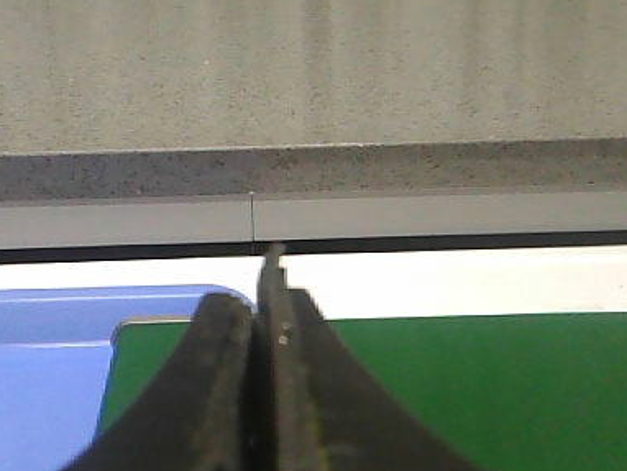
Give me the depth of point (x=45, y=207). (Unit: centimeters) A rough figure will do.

Roughly 60 cm.

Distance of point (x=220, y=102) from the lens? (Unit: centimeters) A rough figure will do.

Its depth is about 66 cm.

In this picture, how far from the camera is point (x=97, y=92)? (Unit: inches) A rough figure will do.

Roughly 27 in from the viewpoint.

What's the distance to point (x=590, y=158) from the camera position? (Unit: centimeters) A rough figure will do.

It's 60 cm away.

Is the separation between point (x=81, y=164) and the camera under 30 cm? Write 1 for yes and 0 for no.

0

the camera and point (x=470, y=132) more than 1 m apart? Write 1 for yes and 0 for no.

0

